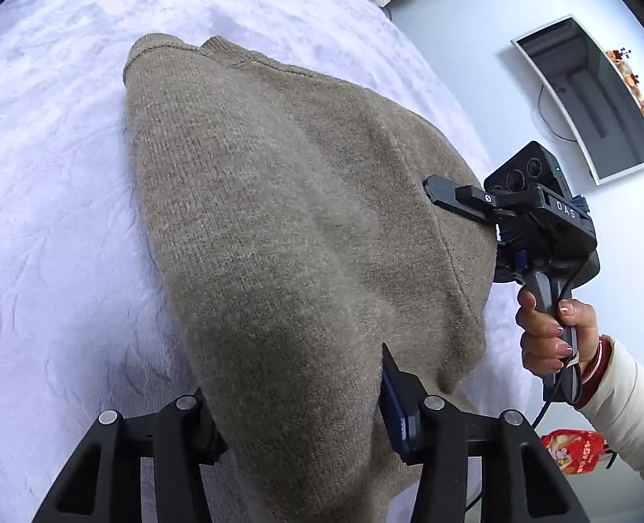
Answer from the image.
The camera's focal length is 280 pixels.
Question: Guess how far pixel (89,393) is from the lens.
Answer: About 84 millimeters from the camera.

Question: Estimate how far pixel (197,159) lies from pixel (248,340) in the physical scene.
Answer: About 79 millimeters apart.

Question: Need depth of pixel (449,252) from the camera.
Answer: It's about 181 millimeters away.

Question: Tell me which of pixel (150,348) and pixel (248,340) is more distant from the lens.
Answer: I'd go with pixel (150,348).

